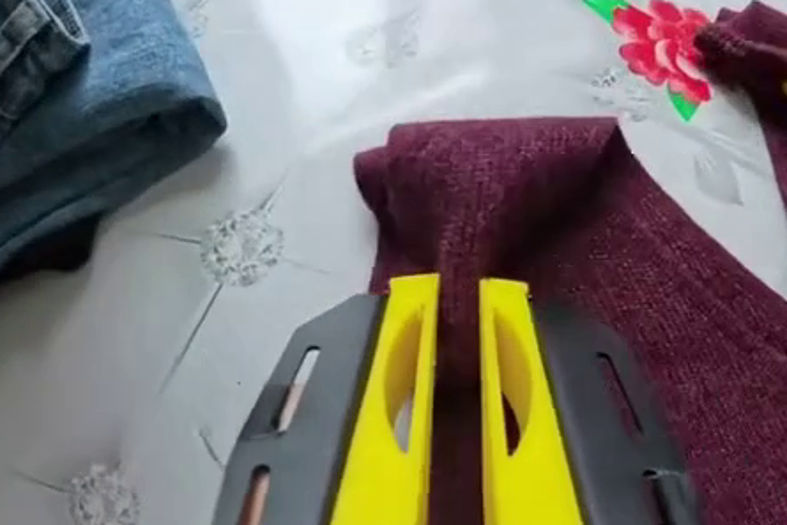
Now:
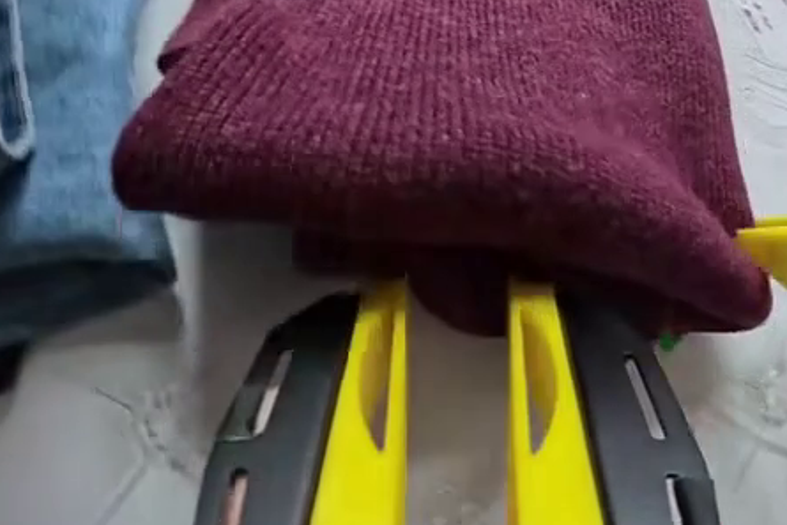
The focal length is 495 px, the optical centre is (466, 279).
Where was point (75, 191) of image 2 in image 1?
[131, 59]
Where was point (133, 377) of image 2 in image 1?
[200, 216]
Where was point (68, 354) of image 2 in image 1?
[137, 215]
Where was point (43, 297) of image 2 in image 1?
[111, 169]
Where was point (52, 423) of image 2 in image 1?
[128, 279]
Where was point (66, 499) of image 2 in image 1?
[146, 344]
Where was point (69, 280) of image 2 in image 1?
[133, 149]
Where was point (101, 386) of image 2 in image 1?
[172, 233]
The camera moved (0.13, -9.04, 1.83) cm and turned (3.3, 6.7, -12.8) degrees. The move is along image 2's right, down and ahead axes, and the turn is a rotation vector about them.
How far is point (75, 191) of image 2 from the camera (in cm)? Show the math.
Same point in image 1: (131, 59)
Lens distortion: too large to triangulate
Depth ≈ 15.7 cm
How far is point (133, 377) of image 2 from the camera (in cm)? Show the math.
Same point in image 1: (200, 216)
Lens distortion: too large to triangulate
Depth ≈ 18.5 cm
